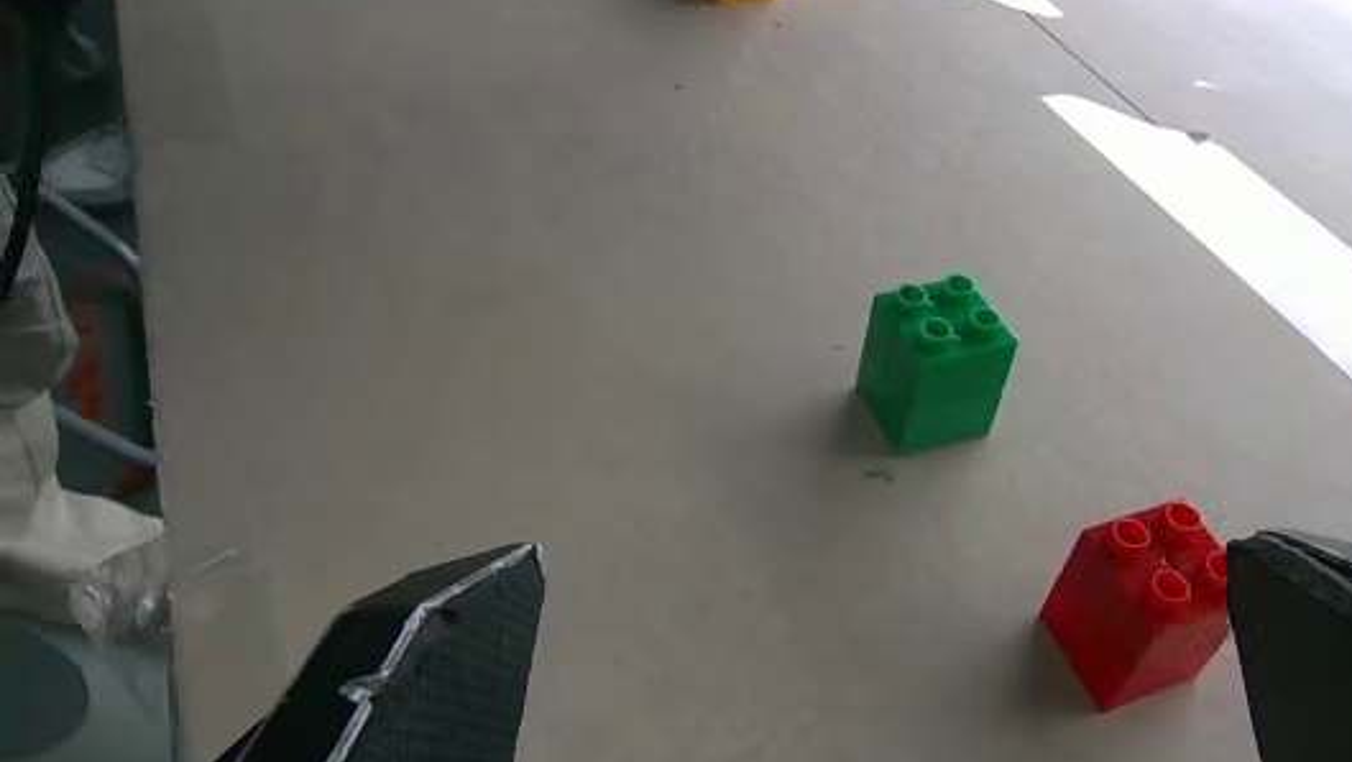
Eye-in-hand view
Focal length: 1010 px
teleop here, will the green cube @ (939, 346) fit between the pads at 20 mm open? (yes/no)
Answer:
No
